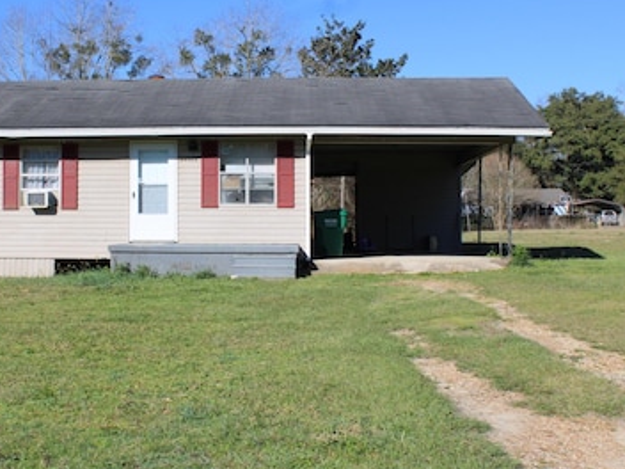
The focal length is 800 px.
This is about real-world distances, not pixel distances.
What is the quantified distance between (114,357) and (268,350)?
1.36 metres

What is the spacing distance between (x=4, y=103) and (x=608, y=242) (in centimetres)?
1989

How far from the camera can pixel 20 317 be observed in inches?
356

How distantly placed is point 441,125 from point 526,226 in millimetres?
32986

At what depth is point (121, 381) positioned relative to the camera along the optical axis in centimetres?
584

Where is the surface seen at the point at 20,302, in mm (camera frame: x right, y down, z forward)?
(-3879, 912, 10384)

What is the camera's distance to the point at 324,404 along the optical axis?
5225mm

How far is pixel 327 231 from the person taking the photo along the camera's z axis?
16.6 metres

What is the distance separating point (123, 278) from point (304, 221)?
134 inches

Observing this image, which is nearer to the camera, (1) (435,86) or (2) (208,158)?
(2) (208,158)

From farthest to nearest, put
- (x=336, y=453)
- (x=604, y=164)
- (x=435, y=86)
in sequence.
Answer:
(x=604, y=164) > (x=435, y=86) > (x=336, y=453)

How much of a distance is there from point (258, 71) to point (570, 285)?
87.3 feet

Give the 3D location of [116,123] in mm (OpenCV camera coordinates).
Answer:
(-3523, -1996, 14172)

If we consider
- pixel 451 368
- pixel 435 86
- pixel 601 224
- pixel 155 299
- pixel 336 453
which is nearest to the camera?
pixel 336 453

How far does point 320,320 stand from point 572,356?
9.49ft

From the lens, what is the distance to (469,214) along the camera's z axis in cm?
4515

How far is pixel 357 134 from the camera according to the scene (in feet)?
46.6

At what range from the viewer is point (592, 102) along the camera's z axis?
56.9 metres

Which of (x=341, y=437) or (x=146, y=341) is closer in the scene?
(x=341, y=437)

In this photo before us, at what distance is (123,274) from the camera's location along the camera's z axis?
13.6 metres

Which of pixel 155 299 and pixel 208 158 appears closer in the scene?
pixel 155 299

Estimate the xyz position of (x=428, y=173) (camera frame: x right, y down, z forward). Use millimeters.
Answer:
(2682, -1432, 19132)

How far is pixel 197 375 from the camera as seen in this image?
6069 mm
